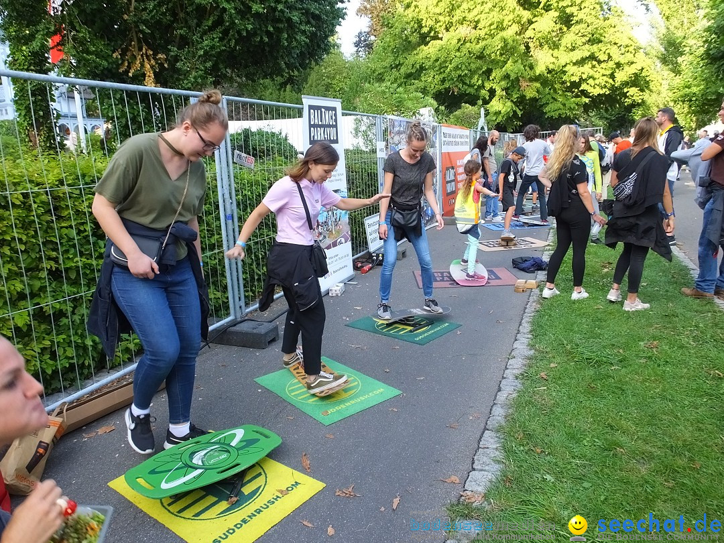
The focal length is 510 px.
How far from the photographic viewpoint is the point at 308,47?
16.7 meters

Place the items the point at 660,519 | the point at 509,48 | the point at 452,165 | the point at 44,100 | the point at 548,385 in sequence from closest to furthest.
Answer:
the point at 660,519
the point at 548,385
the point at 44,100
the point at 452,165
the point at 509,48

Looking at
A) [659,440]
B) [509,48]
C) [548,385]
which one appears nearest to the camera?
[659,440]

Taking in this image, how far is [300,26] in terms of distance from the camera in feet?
47.8

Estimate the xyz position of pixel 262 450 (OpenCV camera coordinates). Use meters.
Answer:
(-0.60, 1.08, 3.06)

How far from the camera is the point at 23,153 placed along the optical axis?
11.8 ft

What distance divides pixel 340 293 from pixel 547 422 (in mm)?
3873

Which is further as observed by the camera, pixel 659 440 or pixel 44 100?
pixel 44 100

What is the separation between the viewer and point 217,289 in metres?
5.48

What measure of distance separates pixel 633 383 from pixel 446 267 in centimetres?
452

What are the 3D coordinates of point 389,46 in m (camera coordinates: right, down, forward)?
(1.64, -13.60, 30.77)

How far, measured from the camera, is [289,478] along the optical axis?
296 cm

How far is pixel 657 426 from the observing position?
332cm

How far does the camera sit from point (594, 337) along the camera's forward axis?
4871mm

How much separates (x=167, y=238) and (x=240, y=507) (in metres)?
1.50

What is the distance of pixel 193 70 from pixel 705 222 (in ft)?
41.0

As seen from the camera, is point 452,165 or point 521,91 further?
point 521,91

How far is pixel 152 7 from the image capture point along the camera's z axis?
12875 mm

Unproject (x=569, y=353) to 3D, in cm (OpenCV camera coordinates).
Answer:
(185, 73, 454)

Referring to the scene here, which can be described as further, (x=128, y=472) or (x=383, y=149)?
(x=383, y=149)

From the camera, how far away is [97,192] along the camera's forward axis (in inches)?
103

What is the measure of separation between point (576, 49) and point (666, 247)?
2573 cm

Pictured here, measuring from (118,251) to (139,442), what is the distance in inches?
48.2
